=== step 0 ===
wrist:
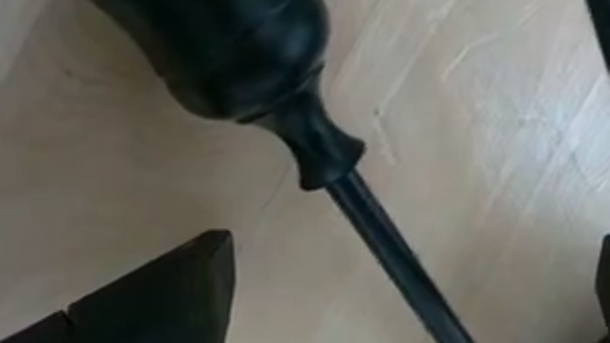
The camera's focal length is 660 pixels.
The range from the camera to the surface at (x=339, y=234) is 0.128 m.
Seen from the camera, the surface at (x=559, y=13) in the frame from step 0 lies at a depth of 0.138 m.
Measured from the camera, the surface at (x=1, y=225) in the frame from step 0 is 0.102 m away.
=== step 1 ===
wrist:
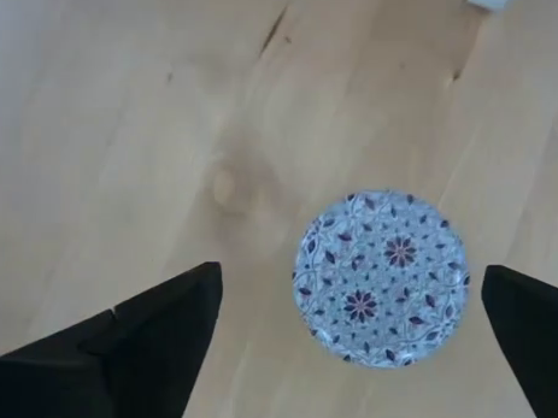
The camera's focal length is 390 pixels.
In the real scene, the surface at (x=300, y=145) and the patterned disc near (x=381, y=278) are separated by 0.079 m, point to point.
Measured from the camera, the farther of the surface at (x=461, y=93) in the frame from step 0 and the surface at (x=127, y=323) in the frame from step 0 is the surface at (x=461, y=93) in the frame from step 0.
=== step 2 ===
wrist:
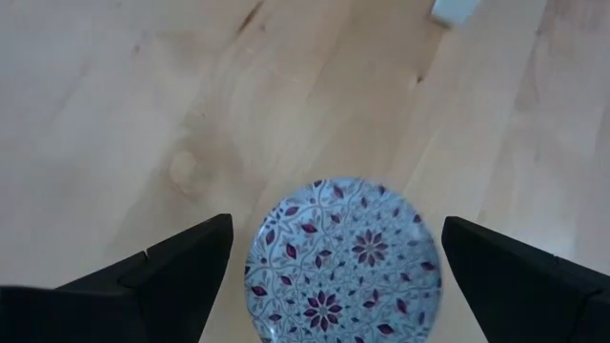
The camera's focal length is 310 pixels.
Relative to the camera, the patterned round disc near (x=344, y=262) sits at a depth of 0.094 m.
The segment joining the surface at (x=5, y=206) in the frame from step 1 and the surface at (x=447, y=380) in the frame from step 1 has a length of 0.220 m.
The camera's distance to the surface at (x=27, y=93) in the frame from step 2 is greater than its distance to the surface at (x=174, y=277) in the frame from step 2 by 0.064 m.
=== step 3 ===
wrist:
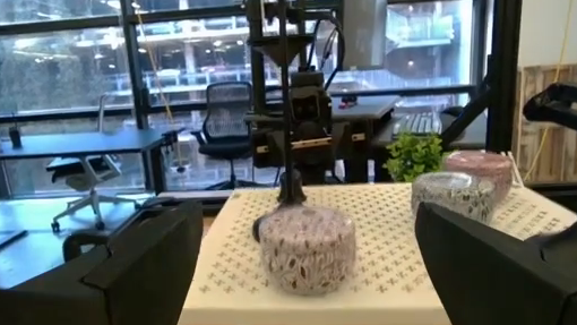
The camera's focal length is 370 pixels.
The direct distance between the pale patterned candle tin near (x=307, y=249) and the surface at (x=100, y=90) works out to 3.647 m.
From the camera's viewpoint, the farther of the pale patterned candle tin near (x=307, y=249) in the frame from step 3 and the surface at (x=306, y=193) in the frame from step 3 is the surface at (x=306, y=193) in the frame from step 3.
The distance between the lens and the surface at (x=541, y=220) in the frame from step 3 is 0.324 m.
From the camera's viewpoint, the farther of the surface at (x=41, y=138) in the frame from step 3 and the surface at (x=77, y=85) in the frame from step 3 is the surface at (x=77, y=85) in the frame from step 3.
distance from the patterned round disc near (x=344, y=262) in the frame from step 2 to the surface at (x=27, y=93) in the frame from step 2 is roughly 0.154 m
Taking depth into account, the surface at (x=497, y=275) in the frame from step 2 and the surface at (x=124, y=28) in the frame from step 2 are 0.180 m apart.
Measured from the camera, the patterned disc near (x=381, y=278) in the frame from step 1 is 0.133 m away.
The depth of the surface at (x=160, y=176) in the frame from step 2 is 0.134 m.
